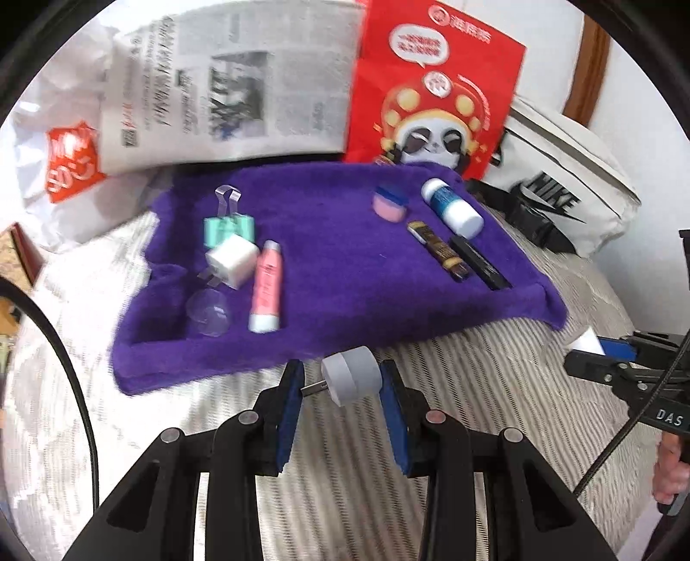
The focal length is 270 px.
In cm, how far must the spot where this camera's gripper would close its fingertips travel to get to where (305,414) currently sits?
4.3

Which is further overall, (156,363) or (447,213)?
(447,213)

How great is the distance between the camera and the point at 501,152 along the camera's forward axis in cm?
30.6

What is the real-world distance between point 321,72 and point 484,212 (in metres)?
0.239

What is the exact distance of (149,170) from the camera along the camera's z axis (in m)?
0.223

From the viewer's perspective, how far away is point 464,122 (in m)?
0.263

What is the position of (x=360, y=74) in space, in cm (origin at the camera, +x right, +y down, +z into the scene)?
(2.1, -24.6, 21.1)

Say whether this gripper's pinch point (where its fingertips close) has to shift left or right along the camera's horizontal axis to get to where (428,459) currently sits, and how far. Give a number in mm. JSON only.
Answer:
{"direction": "right", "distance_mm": 26}

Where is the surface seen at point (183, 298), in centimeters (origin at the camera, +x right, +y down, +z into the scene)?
(-11.2, -0.1, 16.5)

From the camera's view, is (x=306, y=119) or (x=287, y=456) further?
(x=306, y=119)

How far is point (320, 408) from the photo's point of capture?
5.90 inches

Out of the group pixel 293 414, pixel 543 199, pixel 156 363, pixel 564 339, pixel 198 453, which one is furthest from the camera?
pixel 543 199

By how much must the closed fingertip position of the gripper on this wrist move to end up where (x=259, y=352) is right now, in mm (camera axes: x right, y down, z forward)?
(-44, -6, 8)

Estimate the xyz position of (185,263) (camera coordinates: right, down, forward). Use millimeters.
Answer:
(-125, -29, 186)

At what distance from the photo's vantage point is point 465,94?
233 millimetres

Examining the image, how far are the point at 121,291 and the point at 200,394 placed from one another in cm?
13.6

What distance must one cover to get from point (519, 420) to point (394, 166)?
296 millimetres

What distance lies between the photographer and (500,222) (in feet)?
1.060

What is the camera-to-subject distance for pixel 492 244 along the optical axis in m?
0.249

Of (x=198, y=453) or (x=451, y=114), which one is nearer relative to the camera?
(x=198, y=453)

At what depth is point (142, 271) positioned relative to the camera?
199mm

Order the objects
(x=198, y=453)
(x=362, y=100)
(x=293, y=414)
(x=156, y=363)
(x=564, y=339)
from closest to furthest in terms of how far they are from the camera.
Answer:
1. (x=198, y=453)
2. (x=293, y=414)
3. (x=156, y=363)
4. (x=564, y=339)
5. (x=362, y=100)

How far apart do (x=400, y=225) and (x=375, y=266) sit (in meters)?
0.074

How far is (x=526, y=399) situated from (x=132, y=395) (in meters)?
0.293

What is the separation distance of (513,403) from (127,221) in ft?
1.449

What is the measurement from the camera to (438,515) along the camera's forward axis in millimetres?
42

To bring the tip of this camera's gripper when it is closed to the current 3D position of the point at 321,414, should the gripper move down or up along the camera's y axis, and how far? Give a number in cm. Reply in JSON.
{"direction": "down", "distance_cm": 3.4}
